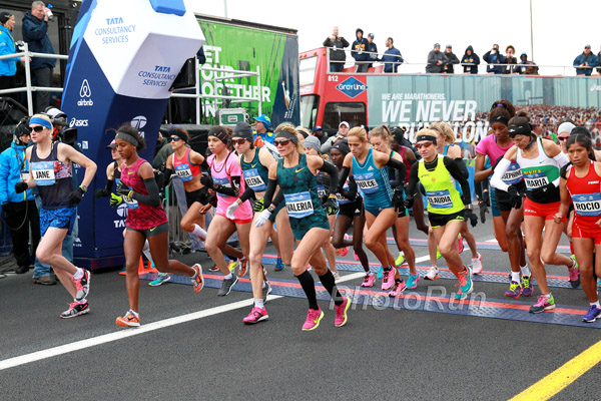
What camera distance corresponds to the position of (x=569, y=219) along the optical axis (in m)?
7.98

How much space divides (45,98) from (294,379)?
8971 mm

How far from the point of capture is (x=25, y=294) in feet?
28.6

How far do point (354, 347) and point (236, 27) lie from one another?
1076 centimetres

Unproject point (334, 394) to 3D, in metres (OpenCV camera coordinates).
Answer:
(0.23, 1.34, 4.51)

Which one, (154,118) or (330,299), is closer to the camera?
(330,299)

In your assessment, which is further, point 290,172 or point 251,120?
point 251,120

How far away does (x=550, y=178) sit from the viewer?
21.8 ft

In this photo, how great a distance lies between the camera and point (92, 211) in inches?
403

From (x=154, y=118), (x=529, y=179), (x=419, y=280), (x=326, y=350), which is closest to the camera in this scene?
(x=326, y=350)

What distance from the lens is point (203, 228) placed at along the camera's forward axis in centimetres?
991

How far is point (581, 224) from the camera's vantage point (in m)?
6.04

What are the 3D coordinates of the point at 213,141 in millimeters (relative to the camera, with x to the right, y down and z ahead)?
(-1095, -740, 8258)

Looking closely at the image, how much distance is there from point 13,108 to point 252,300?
20.5 ft

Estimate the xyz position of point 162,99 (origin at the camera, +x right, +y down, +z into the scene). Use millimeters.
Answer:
(-2183, -1596, 10359)

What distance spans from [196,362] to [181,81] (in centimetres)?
585

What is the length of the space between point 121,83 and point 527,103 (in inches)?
626

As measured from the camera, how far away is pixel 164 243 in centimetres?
687

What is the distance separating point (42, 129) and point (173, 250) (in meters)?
4.23

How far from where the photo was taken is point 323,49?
705 inches

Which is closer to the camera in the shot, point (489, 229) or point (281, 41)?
point (489, 229)

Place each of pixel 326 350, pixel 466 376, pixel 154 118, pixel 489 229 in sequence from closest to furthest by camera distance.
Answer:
pixel 466 376
pixel 326 350
pixel 154 118
pixel 489 229

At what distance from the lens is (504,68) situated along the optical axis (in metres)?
21.8
